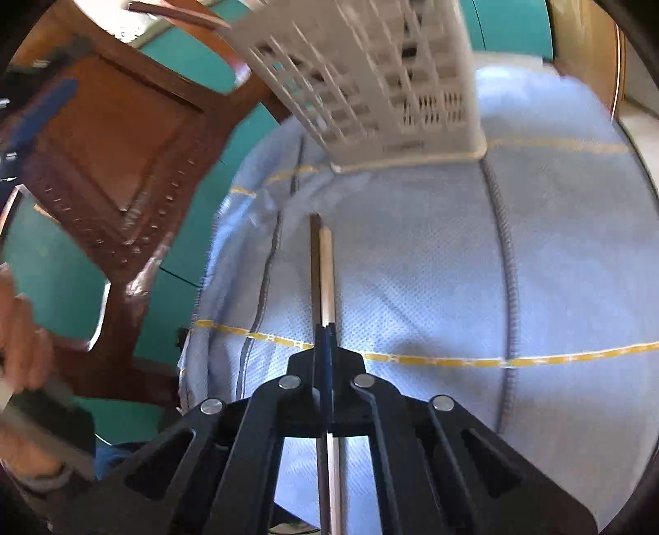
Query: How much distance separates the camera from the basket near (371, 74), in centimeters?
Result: 12 centimeters.
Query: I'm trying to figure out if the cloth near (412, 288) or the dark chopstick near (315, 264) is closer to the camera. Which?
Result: The cloth.
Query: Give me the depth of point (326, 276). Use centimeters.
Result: 17 centimeters.
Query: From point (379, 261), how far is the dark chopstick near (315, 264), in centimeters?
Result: 5 centimeters.
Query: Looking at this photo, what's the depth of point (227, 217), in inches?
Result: 9 inches.
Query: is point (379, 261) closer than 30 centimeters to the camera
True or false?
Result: True.
